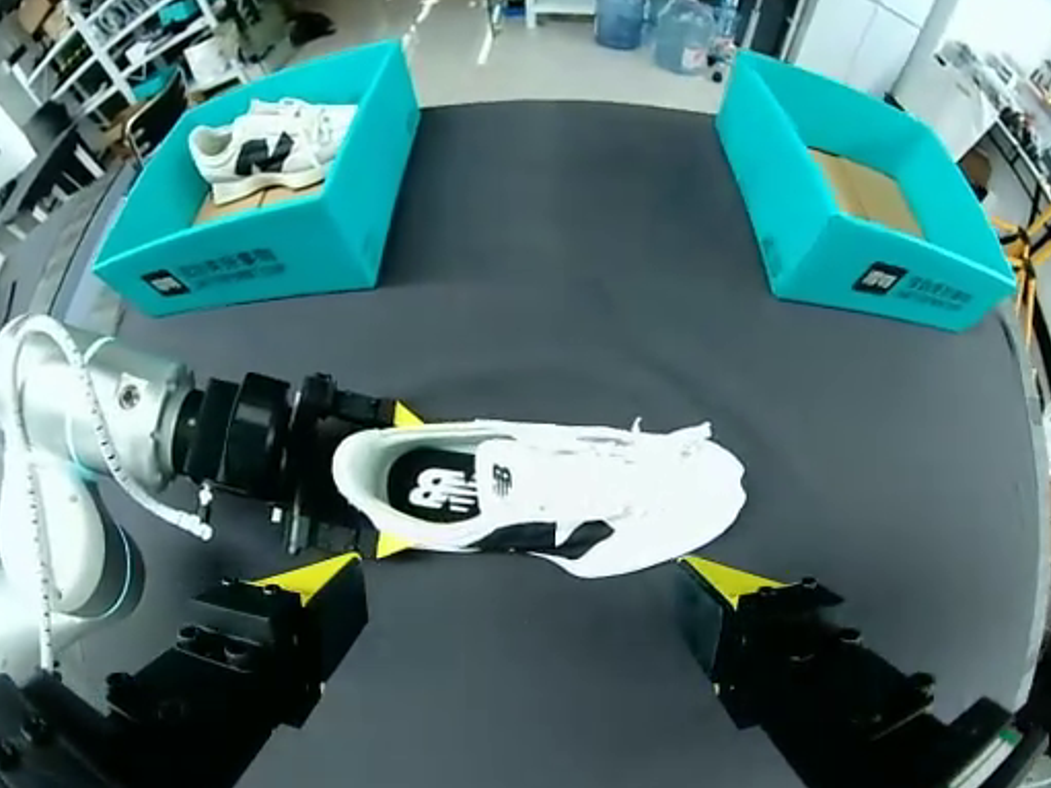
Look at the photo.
Query: If the shoebox at (829, 233) tows the sneaker at (597, 500) behind it, which way is the pair heading in the image, left or right?
Result: Right.
Query: If this picture were rotated 90 degrees counterclockwise, which of the shoebox at (829, 233) or the sneaker at (597, 500) would be further left?
Result: The shoebox.
Query: If you slide a card upward over the picture from the bottom, which of the shoebox at (829, 233) or the sneaker at (597, 500) disappears sooner?
Result: The sneaker.
Query: In Hebrew reading order, which of the dark insole at (432, 484) or the sneaker at (597, 500) would be read last?
Result: The dark insole.
Query: Seen from the camera, is the motion right or left when the hand shifts sideways from where the shoebox at (829, 233) is to where the dark insole at (432, 484) is?
Result: Left.
